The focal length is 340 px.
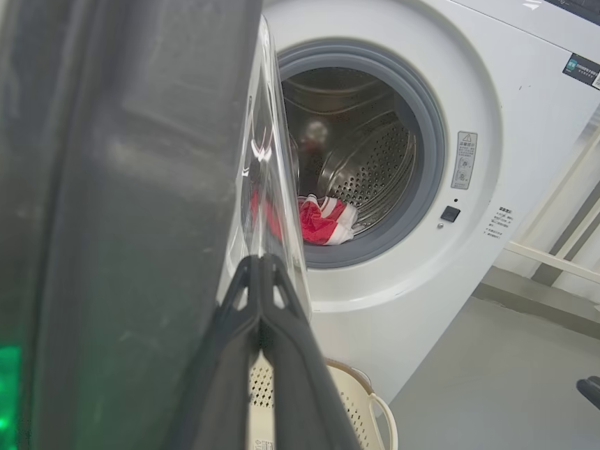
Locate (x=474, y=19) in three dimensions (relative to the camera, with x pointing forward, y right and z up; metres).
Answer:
(0.402, 0.202, 0.238)

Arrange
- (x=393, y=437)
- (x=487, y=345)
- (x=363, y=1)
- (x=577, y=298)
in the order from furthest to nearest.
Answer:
(x=577, y=298) → (x=487, y=345) → (x=393, y=437) → (x=363, y=1)

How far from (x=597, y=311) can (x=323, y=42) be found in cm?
166.1

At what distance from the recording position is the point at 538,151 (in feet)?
1.542

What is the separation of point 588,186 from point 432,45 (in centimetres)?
126.7

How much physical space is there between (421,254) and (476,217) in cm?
9.6

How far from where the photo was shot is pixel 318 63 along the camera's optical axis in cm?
43.6

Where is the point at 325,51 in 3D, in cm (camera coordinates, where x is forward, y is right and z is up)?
(43.0, 3.2, 22.1)

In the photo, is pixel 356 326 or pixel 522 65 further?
pixel 356 326

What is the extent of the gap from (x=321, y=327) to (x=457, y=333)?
0.688m

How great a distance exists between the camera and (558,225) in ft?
4.556

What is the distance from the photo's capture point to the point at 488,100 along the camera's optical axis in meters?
0.448

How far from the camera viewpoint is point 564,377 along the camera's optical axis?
43.43 inches

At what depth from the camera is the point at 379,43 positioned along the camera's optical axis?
1.384 feet

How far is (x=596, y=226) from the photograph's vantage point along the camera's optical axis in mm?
1369

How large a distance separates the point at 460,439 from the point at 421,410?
0.088m

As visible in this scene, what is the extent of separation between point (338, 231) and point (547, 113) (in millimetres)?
329

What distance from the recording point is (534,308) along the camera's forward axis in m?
1.413

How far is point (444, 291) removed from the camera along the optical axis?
57.2 cm

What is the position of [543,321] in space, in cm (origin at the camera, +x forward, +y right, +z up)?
(136.8, 89.8, -35.9)

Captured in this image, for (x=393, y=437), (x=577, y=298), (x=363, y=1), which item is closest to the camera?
(x=363, y=1)

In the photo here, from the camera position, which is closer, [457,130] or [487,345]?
[457,130]
